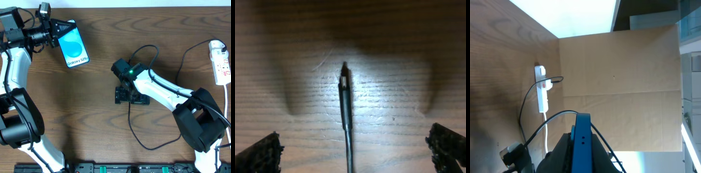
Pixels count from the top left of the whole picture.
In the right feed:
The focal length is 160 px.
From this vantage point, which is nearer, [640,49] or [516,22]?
[516,22]

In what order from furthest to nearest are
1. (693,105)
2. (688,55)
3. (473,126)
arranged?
(688,55)
(693,105)
(473,126)

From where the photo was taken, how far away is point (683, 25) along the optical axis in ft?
10.809

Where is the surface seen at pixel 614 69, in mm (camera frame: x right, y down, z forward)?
(192, -117, 1045)

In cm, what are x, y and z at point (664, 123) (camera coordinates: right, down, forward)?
(51.0, 23.9, 102.2)

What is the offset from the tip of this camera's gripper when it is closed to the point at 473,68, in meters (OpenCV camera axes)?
(-0.250, -0.075, 0.251)

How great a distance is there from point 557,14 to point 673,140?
3.350 feet

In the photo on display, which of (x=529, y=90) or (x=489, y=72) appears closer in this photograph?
(x=489, y=72)

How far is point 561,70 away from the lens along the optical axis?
109.8 centimetres

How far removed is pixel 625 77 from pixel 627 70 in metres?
0.053

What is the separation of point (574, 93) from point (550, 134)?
0.357 meters

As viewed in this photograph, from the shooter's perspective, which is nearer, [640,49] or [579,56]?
[640,49]

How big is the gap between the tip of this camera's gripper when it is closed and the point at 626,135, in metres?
1.048

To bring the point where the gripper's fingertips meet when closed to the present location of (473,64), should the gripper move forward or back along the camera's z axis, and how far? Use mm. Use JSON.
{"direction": "forward", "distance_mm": 248}

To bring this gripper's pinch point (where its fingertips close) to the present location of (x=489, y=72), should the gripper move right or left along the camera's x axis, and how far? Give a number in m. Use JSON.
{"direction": "left", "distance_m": 0.245}

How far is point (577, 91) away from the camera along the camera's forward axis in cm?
109.1

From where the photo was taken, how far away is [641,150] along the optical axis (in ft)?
3.462

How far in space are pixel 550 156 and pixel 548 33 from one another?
904 mm

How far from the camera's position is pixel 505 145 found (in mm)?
440

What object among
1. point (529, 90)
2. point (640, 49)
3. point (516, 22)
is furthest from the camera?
point (640, 49)

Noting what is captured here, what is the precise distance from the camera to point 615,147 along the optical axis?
1.076 metres

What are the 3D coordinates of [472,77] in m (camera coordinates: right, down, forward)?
(-0.252, -0.021, 0.338)

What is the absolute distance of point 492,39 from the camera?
0.411 meters

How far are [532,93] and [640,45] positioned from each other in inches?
29.21

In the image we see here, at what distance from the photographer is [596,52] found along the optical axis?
1.057 meters

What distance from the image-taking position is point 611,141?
1077mm

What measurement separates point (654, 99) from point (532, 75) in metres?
0.773
